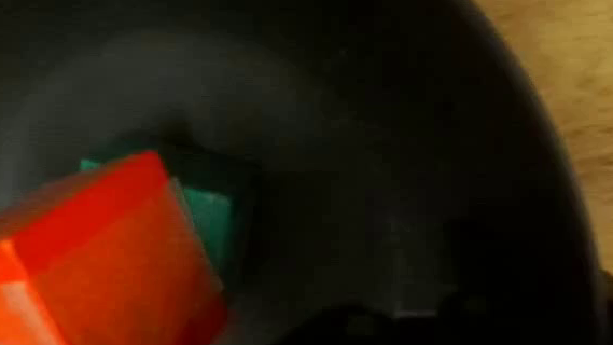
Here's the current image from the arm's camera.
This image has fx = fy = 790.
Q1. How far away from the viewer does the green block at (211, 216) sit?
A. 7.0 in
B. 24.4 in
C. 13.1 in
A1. A

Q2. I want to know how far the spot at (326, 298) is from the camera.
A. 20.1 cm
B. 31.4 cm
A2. A

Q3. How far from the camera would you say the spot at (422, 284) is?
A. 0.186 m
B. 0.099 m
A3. A

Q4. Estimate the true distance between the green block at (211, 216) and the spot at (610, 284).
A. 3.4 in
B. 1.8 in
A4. A

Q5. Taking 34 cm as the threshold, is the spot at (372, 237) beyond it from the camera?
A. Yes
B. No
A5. B

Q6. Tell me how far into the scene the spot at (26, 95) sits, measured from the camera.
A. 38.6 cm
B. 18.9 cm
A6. B

